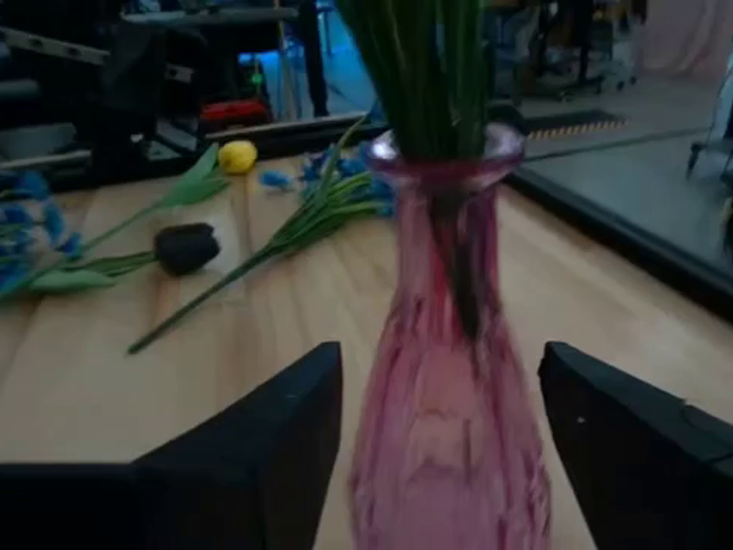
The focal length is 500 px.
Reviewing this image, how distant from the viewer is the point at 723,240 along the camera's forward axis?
185.8 centimetres

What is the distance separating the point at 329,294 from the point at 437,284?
0.709 feet

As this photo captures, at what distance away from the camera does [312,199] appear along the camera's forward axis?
429mm

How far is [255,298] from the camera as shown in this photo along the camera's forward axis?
330 millimetres

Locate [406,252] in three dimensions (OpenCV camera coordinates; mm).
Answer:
(10, -5, 116)

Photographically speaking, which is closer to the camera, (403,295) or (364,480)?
(403,295)

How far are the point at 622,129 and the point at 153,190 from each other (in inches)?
134.07

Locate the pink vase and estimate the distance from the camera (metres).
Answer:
[451, 367], 0.123 metres

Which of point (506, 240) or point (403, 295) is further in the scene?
point (506, 240)

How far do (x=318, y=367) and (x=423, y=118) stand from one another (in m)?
0.051

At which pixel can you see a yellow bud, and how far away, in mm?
[237,156], 545 mm

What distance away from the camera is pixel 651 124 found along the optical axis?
3.182 m

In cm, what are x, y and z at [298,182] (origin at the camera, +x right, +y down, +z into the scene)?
(-6.8, -9.4, 51.3)

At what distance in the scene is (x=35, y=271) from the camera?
0.387 m

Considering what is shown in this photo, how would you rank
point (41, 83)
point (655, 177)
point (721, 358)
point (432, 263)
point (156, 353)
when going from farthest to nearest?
point (655, 177)
point (41, 83)
point (156, 353)
point (721, 358)
point (432, 263)

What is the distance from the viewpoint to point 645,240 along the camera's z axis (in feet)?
1.028

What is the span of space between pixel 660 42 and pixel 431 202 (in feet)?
16.700

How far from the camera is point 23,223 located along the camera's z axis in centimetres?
41.1

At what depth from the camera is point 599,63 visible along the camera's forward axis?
4197 millimetres
